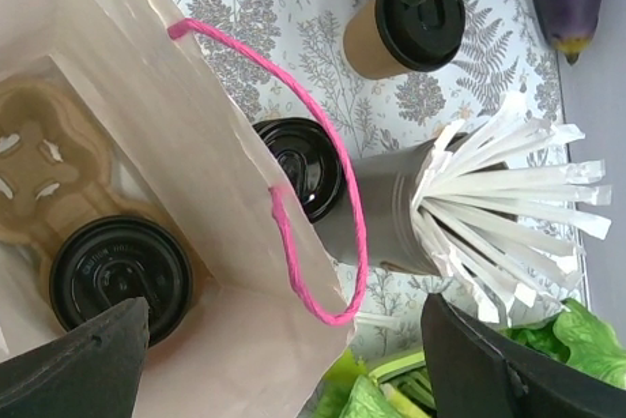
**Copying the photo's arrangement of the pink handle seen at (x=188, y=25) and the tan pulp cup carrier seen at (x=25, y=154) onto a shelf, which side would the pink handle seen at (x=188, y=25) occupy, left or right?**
Right

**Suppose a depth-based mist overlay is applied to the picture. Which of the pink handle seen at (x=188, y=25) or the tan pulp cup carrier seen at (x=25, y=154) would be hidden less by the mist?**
The pink handle

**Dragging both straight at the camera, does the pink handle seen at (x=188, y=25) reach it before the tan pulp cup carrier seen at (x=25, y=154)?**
Yes

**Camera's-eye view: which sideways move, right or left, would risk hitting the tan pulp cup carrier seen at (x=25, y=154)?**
Left

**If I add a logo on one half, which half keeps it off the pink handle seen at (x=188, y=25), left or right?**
Right

